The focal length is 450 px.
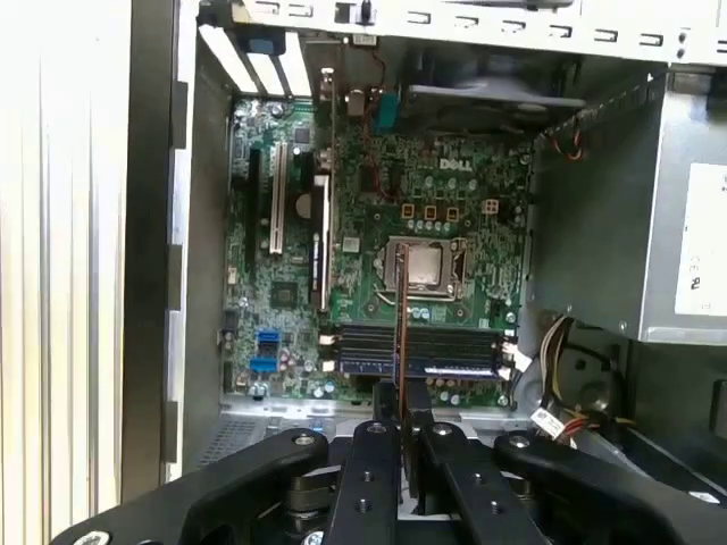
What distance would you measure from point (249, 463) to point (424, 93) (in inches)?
7.55

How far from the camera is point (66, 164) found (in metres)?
0.370

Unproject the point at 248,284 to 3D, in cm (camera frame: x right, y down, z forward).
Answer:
(-9.5, 0.6, 36.9)

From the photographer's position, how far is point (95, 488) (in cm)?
39.5

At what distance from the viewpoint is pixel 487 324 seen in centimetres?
38.1

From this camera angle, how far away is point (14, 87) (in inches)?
14.21

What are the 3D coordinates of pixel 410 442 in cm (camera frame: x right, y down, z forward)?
(1.3, 4.7, 12.9)

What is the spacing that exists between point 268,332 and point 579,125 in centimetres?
27.9

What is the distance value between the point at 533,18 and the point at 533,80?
0.097 ft

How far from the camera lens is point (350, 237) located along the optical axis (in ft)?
1.214

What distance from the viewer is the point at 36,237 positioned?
1.231 ft

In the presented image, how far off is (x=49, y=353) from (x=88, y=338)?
36mm

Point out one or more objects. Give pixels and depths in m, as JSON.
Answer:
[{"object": "processor socket", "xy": [426, 265], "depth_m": 0.369}]

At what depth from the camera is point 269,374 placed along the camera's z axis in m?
0.376

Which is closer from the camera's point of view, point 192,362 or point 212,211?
point 192,362

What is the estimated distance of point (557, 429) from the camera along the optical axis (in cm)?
36.0

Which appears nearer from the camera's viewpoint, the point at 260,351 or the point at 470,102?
the point at 470,102

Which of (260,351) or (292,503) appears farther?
(260,351)
